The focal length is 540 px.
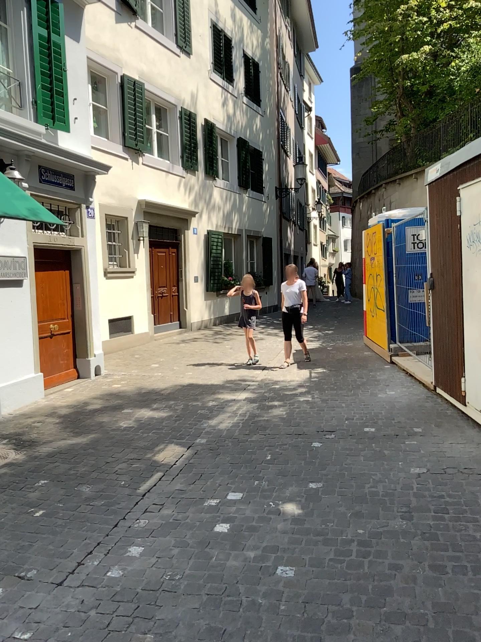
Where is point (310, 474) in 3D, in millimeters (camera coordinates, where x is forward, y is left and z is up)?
(3969, -513, -1148)

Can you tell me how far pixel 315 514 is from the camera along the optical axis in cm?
333

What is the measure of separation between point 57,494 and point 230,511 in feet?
4.27

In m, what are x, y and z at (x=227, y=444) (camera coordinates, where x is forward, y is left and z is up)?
(4.77, 0.12, -1.11)

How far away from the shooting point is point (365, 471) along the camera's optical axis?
3.94m

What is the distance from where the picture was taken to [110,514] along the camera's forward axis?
138 inches

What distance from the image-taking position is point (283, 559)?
2.85 m

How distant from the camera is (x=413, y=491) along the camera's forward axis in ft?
11.7

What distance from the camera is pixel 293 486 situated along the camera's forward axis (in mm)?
3768

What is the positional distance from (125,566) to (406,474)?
2.08 m

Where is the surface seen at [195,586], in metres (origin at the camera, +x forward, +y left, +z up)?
(2.65, 0.23, -1.33)

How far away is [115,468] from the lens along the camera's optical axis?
14.0 ft

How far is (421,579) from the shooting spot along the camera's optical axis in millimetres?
2590

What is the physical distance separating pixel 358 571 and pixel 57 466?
2.66 metres

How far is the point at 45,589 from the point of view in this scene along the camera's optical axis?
2.71 meters
